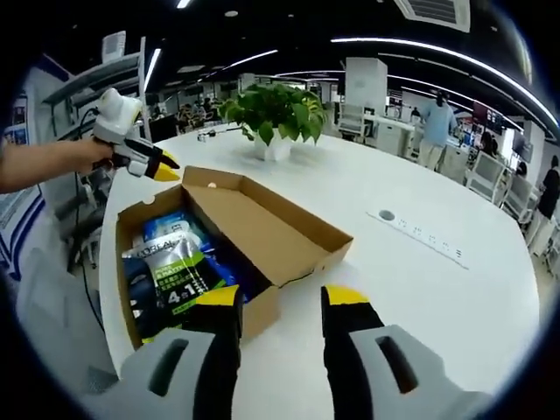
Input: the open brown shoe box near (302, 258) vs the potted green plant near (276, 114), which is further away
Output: The potted green plant, it's more distant.
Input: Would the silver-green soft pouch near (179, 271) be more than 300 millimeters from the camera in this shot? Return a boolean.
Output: false
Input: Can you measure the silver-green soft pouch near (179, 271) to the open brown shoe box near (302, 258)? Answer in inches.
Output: My estimate is 6.2 inches.
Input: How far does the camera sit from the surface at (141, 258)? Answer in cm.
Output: Close to 19.6 centimeters.
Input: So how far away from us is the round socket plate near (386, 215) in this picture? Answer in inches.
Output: The round socket plate near (386, 215) sits about 15.1 inches away.
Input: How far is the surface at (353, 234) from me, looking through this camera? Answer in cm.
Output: Looks like 33.9 centimeters.
